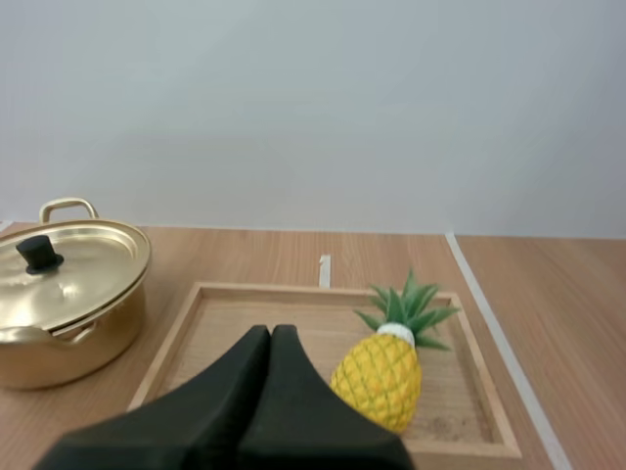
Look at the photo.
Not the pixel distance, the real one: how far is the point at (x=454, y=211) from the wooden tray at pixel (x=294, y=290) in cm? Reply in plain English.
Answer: From the point at (x=454, y=211) to the wooden tray at pixel (x=294, y=290) it is 24.8cm.
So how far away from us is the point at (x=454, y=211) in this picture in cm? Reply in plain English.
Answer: In this image, the depth of the point at (x=454, y=211) is roughly 49.3cm.
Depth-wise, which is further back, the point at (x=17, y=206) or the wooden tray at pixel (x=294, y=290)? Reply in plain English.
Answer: Of the point at (x=17, y=206) and the wooden tray at pixel (x=294, y=290), the camera is farther from the point at (x=17, y=206).
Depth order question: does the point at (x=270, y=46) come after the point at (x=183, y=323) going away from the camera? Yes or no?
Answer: yes
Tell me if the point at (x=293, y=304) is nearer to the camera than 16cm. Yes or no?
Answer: no
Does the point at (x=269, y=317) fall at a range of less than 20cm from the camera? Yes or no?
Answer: no
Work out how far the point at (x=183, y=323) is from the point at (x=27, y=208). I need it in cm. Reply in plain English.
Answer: Straight-line distance, the point at (x=183, y=323) to the point at (x=27, y=208): 35.7cm.
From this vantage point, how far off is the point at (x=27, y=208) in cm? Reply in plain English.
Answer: Looking through the camera, the point at (x=27, y=208) is about 52.5cm away.
